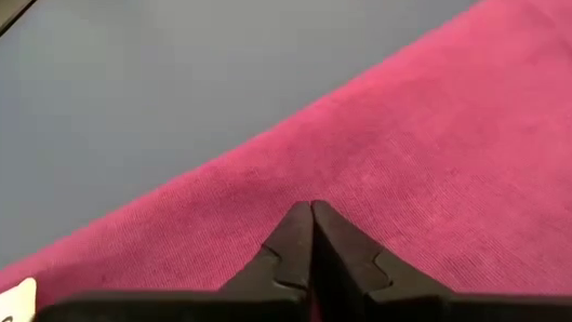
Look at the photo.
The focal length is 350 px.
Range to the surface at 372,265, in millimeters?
It's 67 millimeters away.

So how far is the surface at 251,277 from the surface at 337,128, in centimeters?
My estimate is 8.9 centimeters.

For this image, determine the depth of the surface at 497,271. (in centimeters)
The depth is 10.6 centimeters.

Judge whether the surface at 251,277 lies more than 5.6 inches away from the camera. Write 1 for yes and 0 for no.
0

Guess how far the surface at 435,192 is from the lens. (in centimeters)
It's about 12.2 centimeters away.

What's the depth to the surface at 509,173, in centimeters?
Around 12.3 centimeters.

